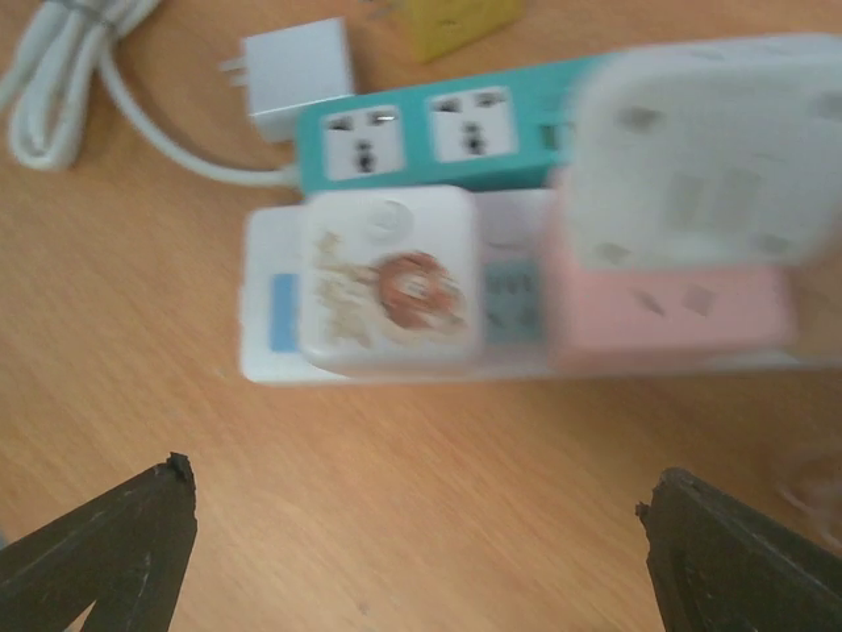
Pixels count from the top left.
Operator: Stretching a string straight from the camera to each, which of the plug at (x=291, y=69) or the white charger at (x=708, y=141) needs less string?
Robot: the white charger
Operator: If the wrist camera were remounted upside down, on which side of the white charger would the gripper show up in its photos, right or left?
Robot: right
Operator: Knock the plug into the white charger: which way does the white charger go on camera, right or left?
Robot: right
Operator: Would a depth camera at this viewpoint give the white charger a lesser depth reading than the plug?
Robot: yes
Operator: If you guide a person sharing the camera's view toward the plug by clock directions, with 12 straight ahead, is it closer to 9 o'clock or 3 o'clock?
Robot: 9 o'clock
